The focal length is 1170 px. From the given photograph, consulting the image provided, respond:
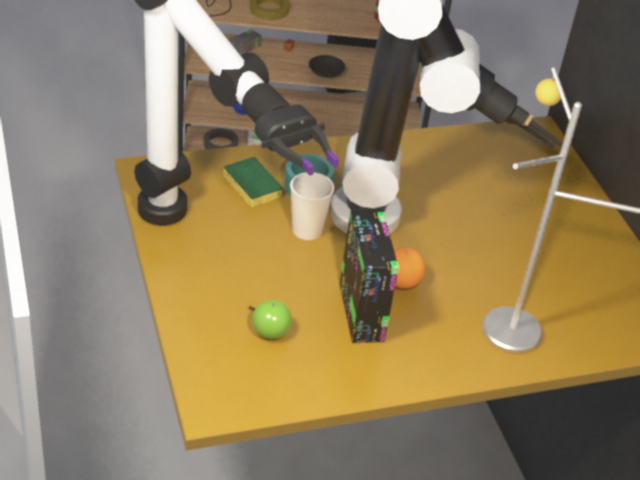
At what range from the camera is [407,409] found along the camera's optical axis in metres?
1.979

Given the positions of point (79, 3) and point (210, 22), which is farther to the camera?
point (79, 3)

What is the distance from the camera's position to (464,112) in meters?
4.217

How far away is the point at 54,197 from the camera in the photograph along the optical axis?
365.7 centimetres

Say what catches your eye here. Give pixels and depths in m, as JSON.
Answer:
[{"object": "cup", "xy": [310, 204], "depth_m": 2.178}, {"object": "sponge", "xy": [252, 181], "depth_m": 2.326}]

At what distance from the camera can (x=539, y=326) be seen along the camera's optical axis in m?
2.115

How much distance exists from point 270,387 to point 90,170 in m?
1.980

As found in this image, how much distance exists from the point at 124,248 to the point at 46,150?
0.542 m

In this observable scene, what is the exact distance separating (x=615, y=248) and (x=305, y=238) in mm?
618

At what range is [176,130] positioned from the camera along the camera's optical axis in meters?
2.139

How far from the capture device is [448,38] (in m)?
2.016

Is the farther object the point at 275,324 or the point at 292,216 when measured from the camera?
the point at 292,216

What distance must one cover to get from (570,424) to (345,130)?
3.848 feet

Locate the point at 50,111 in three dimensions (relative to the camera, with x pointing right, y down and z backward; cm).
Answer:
(-91.9, -43.8, -398.7)

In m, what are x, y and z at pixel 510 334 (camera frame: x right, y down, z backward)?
(0.341, 0.169, -2.092)

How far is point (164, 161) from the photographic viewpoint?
7.085ft

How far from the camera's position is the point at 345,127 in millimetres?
3478

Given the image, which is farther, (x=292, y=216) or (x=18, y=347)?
(x=292, y=216)
